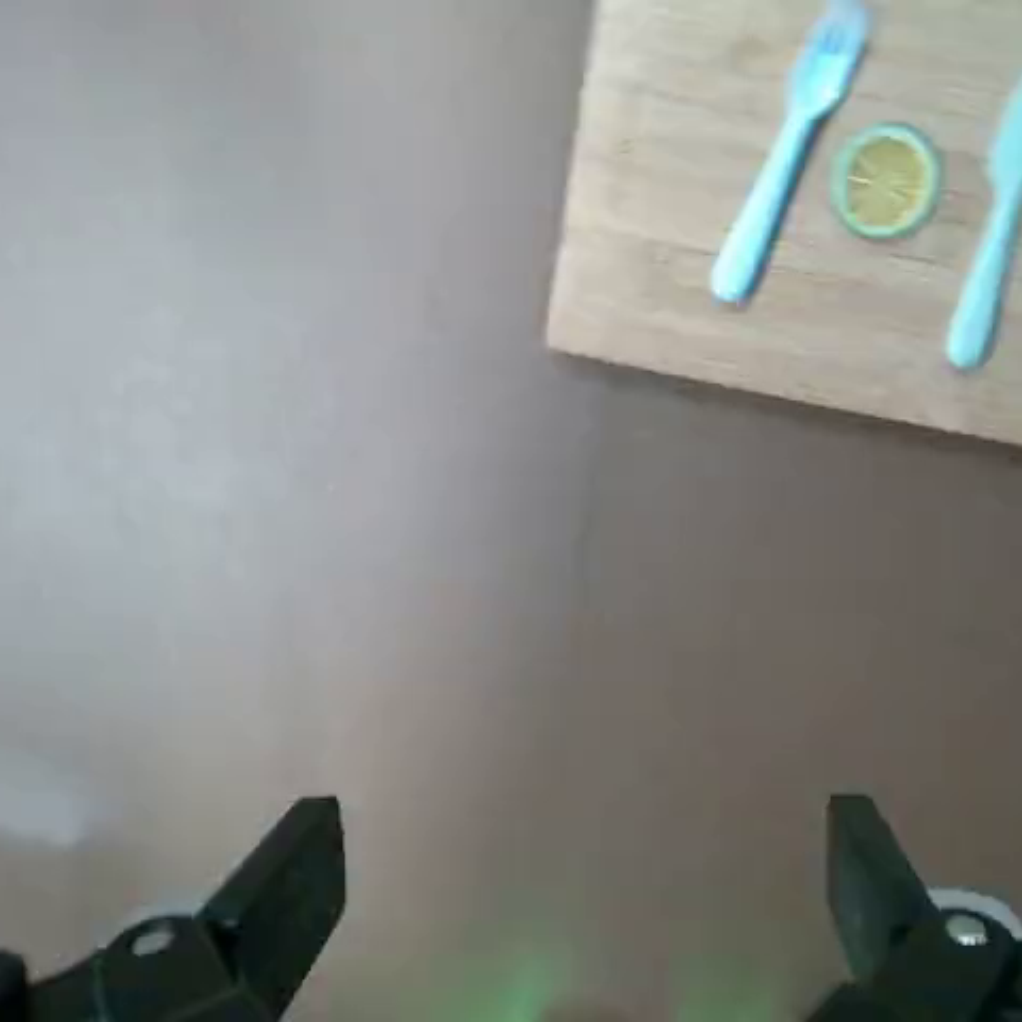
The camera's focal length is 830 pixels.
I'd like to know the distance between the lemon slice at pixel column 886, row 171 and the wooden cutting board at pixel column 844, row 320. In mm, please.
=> 82
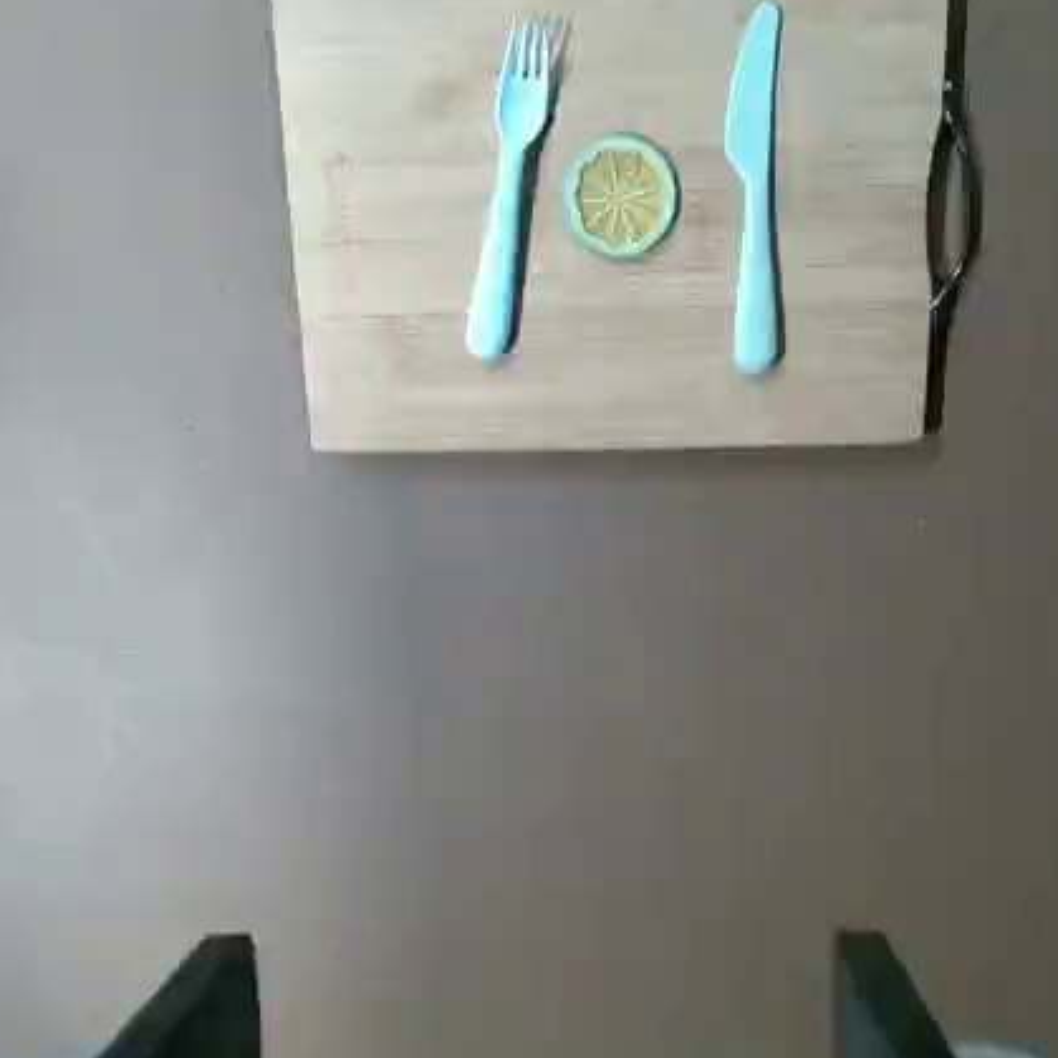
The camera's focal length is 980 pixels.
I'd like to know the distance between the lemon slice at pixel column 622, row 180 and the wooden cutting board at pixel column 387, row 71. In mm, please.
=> 129
